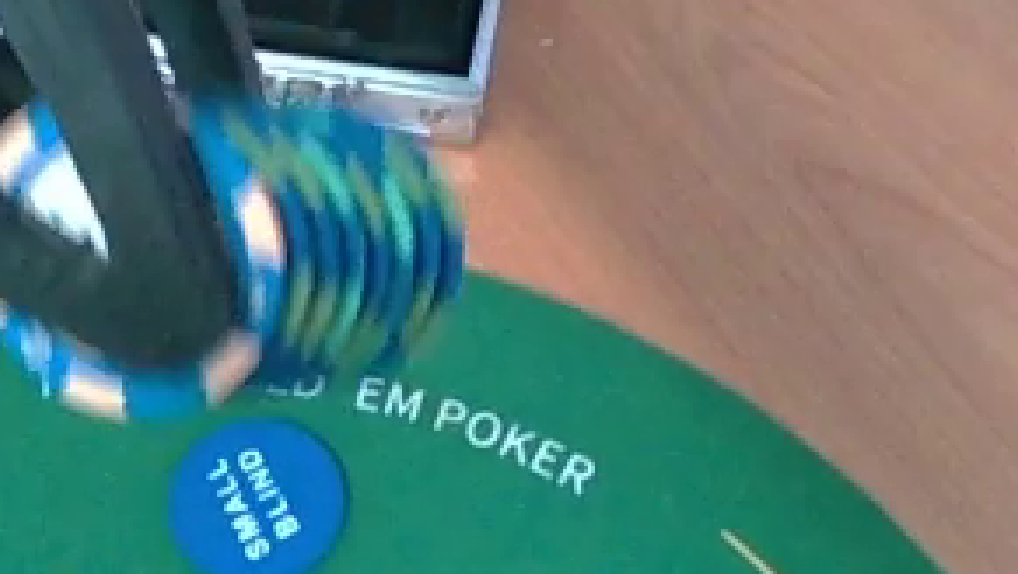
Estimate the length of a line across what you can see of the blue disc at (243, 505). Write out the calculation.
True size ≈ 4.8 cm
Opposite edges: (169, 505), (344, 505)
Apparent size = 344 - 169 = 175 px
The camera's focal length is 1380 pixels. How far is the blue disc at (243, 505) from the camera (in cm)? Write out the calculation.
Depth = focal length * true size / apparent size = 1380 * 4.8 / 175 = 37.9 cm
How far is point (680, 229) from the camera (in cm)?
43.6
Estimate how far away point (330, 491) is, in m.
0.380
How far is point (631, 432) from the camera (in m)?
0.393
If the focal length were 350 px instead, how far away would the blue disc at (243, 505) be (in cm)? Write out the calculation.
Depth = focal length * true size / apparent size = 350 * 4.8 / 175 = 9.6 cm
